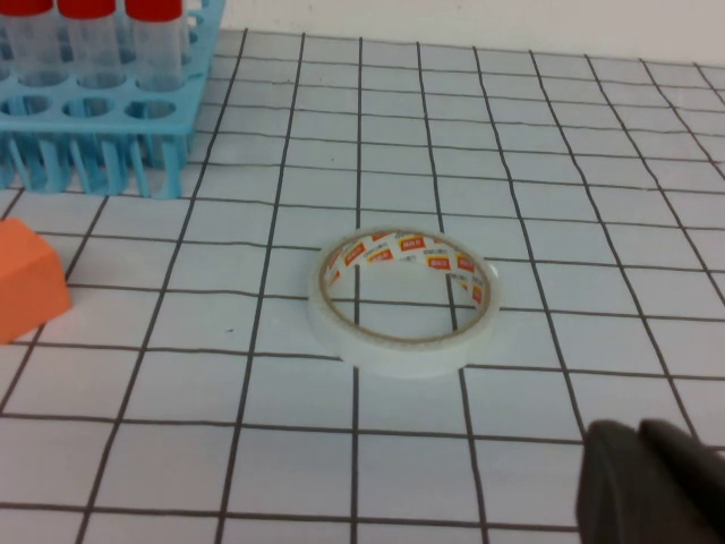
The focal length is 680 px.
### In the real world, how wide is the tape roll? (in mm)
92 millimetres

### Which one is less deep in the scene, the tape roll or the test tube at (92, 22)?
the tape roll

